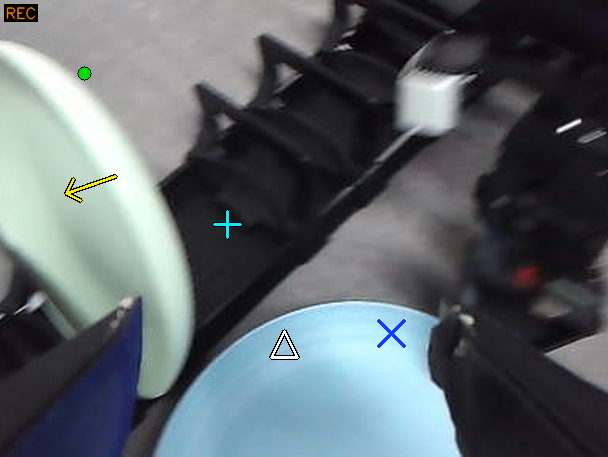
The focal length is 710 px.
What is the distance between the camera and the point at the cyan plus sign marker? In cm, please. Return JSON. {"answer_cm": 47.7}
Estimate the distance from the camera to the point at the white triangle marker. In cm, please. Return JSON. {"answer_cm": 41.6}
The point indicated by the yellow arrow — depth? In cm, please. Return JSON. {"answer_cm": 40.2}
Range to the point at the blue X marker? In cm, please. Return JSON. {"answer_cm": 41.0}
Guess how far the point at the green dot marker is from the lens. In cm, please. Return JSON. {"answer_cm": 59.3}
